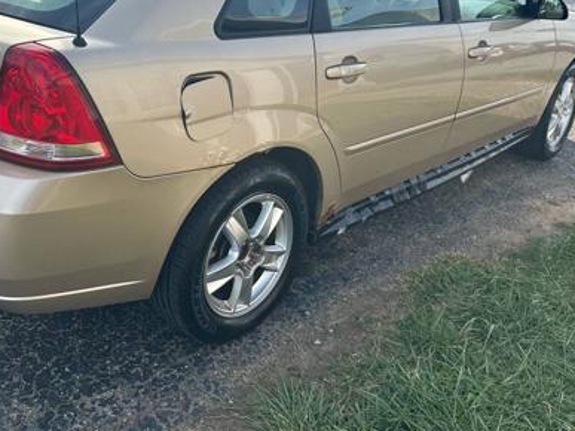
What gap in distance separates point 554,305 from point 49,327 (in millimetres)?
2171

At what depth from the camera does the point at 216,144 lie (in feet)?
7.98

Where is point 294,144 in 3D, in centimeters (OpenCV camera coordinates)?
(3, -28, 277)

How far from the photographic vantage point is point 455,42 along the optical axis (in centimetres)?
358

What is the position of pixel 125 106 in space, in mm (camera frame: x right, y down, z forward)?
(-500, -337, 2158)

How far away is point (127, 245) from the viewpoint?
7.65 ft

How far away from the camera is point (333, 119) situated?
2941mm

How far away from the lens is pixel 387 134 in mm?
3327

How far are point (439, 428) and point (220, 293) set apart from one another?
97 centimetres

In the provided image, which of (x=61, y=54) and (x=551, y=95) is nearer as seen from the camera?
(x=61, y=54)

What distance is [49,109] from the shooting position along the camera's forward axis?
2.06m

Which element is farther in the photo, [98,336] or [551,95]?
[551,95]

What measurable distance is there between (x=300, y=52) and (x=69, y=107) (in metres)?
1.00

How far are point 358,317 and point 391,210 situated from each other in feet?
4.05

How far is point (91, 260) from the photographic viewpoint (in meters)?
2.28

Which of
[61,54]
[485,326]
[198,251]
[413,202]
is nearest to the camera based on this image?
[61,54]

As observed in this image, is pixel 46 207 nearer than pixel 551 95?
Yes

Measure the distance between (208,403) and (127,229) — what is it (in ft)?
2.36

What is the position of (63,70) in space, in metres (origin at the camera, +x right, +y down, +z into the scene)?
(-0.66, -0.43, 2.04)

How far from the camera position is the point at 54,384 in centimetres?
257

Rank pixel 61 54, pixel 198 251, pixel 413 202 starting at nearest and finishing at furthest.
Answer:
pixel 61 54
pixel 198 251
pixel 413 202

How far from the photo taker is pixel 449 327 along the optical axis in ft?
9.88

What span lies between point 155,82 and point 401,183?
183 cm
